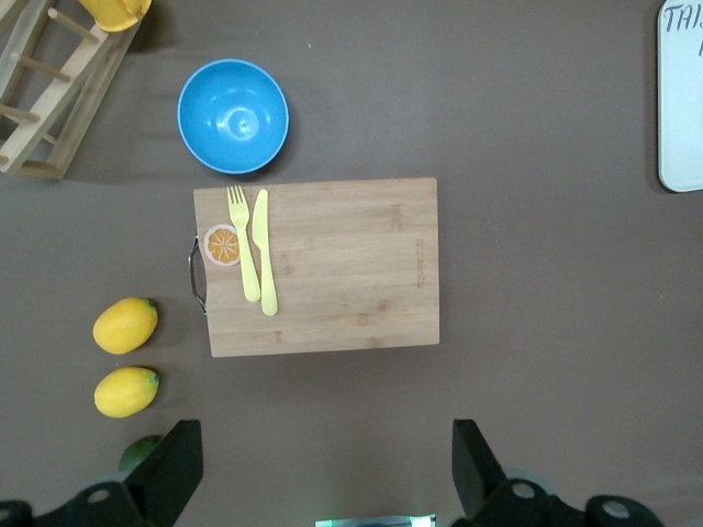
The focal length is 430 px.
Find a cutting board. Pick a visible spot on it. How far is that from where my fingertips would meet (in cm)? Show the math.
Where the fingertips would meet: at (328, 429), depth ≈ 16.4 cm
Cutting board: at (355, 247), depth ≈ 58.6 cm
Forward = object depth − fingertip depth = 58.6 − 16.4 = 42.2 cm
Right of the fingertips ≈ 1.1 cm
Down from the fingertips ≈ -9.1 cm
Total distance = √(forward² + right² + down²) = √(42.2² + 1.1² + (-9.1)²) = 43.2 cm
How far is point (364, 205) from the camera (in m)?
0.578
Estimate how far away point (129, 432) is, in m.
0.629
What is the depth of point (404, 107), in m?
0.573
